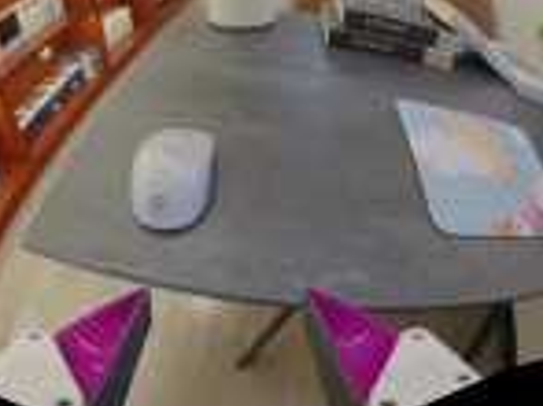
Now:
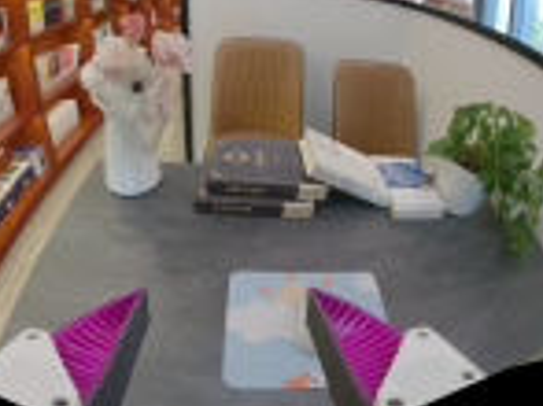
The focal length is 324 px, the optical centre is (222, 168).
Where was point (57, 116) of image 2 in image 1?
[110, 21]
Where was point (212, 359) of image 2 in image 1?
[410, 195]
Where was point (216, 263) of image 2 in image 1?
[373, 91]
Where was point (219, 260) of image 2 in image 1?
[376, 88]
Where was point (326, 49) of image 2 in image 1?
out of view
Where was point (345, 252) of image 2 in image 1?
[492, 106]
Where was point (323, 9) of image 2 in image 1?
out of view
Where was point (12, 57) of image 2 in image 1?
out of view
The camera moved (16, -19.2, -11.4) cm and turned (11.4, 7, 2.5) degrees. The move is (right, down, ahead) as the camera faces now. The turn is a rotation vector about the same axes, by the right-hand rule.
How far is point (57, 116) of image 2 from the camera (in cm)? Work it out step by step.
Same point in image 1: (110, 21)
Lens distortion: too large to triangulate
Estimated depth: about 215.2 cm
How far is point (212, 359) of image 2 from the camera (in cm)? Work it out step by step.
Same point in image 1: (410, 195)
Lens distortion: too large to triangulate
Estimated depth: about 39.0 cm
